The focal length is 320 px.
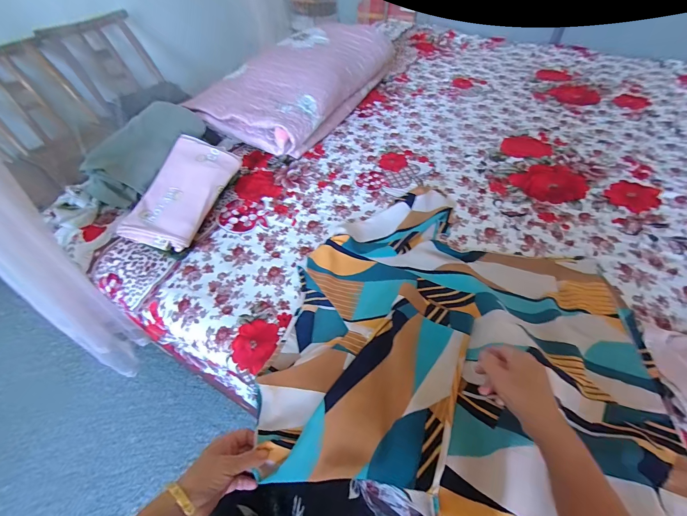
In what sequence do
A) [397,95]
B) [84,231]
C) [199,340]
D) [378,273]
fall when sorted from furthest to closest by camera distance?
[397,95] → [84,231] → [378,273] → [199,340]

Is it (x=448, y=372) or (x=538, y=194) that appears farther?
(x=538, y=194)

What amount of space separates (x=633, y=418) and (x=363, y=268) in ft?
1.461

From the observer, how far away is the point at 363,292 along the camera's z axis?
0.575 m

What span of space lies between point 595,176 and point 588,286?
1.278 ft

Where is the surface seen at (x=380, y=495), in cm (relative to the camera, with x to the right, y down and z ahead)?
(6.2, 40.1, 53.8)

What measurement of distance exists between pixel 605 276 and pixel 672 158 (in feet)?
1.737

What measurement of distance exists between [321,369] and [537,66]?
150.3cm

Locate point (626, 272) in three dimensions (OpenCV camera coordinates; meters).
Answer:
(0.529, 0.027, 0.594)

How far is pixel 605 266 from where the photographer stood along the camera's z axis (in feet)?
1.980

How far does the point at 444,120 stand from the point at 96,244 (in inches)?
38.64

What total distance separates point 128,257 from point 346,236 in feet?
1.446

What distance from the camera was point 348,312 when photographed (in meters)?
0.542

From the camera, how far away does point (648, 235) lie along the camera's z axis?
25.89 inches

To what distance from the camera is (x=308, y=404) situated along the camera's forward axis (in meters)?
0.450

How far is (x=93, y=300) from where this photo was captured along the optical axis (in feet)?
2.376

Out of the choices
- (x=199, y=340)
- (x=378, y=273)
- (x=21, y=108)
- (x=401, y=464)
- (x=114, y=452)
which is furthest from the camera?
(x=21, y=108)

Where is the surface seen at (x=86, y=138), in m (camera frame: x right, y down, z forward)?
(-0.663, -0.307, 0.819)

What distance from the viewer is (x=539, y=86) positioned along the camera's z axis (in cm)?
116.3

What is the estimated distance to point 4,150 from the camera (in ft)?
4.116

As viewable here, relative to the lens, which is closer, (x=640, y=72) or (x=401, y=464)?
(x=401, y=464)

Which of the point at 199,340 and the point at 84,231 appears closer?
the point at 199,340

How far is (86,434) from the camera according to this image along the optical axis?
885mm
